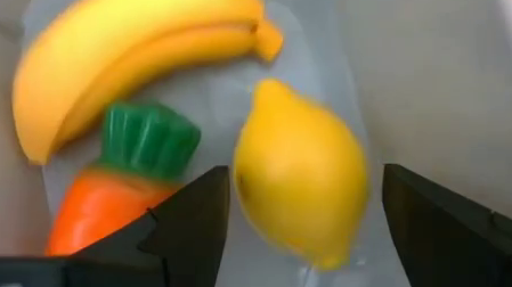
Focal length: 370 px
| yellow banana pixel | x=121, y=37 |
| orange carrot position in the image | x=98, y=207 |
| yellow lemon (x, y) | x=302, y=172 |
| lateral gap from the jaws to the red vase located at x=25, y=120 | No red vase in view |
